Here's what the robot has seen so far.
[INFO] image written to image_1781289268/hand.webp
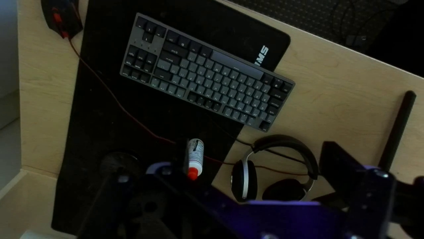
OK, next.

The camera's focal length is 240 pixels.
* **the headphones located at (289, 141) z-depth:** 57.6cm
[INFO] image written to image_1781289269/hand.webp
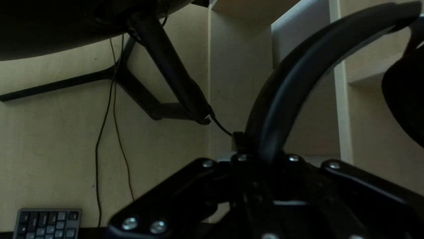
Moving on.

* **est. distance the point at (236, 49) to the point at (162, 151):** 43.1cm
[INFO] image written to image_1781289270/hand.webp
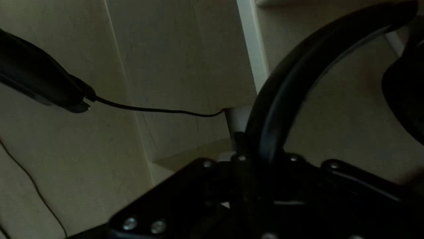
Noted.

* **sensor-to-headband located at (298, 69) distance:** 12.9cm
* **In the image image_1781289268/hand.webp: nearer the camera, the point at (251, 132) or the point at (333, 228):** The point at (333, 228)
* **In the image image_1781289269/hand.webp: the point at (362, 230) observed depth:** 7.2cm
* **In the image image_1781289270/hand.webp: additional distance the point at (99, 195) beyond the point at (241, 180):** 47.0cm
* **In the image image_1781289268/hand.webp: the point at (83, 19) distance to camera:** 49.7cm
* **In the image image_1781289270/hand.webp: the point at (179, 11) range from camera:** 65.8cm
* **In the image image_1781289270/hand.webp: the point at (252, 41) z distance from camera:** 17.4cm
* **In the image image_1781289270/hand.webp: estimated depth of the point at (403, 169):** 27.8cm
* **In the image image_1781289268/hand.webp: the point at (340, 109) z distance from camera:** 57.8cm
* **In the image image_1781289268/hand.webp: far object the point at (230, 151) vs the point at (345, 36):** The point at (345, 36)
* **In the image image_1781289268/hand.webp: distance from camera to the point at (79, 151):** 65.7cm
